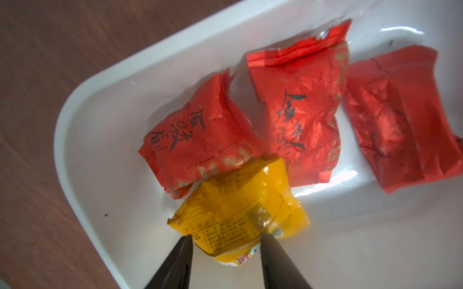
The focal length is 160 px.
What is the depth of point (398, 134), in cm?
10.4
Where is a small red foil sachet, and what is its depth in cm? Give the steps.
Position in the image: (407, 141)
Edge pixels: (384, 54), (418, 183)
Apparent size = √((418 − 384)² + (183 − 54)²) = 133 px
True size ≈ 8.3 cm
Depth = focal length × true size ÷ apparent size = 160 × 8.3 ÷ 133 = 10.0 cm
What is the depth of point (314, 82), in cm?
9.3
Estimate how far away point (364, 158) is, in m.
0.128
